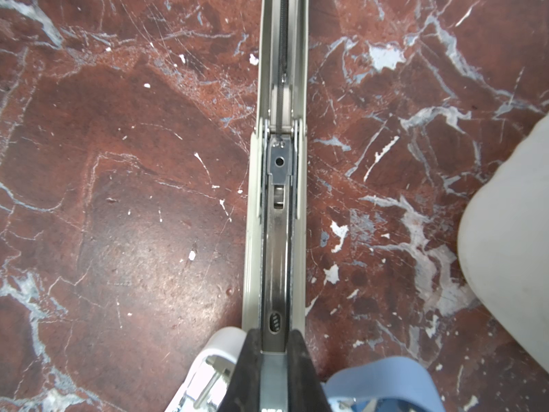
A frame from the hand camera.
[INFO] measured depth of the surface at (413, 171) (cm): 13.9
[INFO] 3D dist the surface at (413, 171) to the surface at (392, 66) (cm): 6.0
[INFO] depth to the surface at (323, 101) (cm): 13.9
